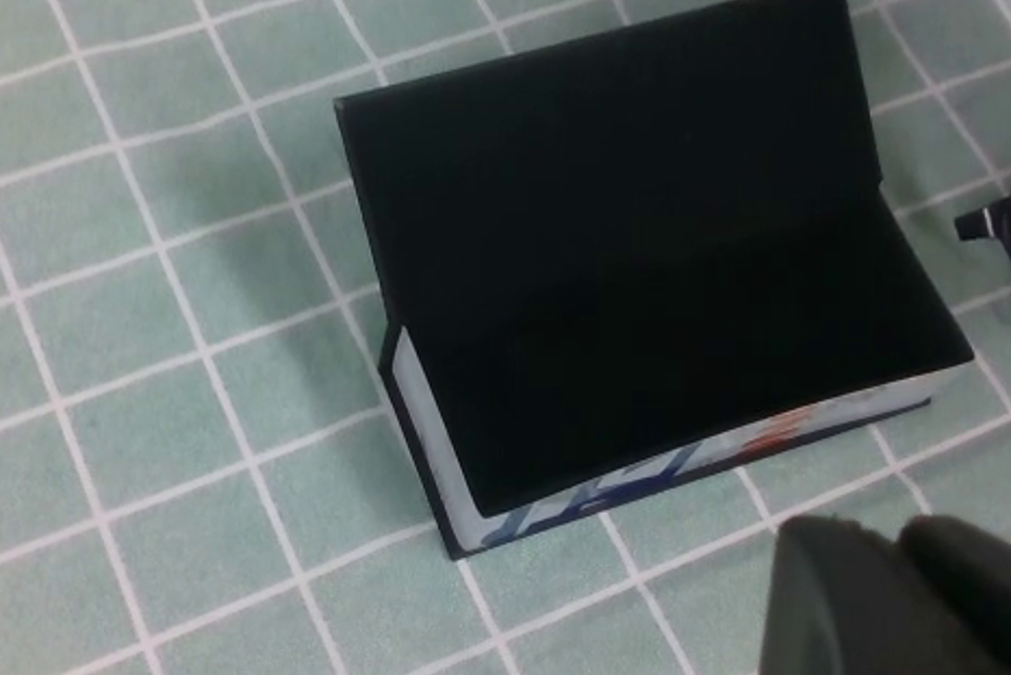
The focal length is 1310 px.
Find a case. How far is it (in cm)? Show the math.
Position in the image: (651, 276)
Endpoints: (387, 333), (879, 170)
Apparent size = √((879 − 387)² + (333 − 170)²) = 518 px
Actual size ≈ 16.0 cm
Distance from the camera = focal length × actual size / apparent size = 1310 × 16.0 / 518 = 40.5 cm
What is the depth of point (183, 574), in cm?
39.0
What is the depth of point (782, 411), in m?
0.376
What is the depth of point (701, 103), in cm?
39.6
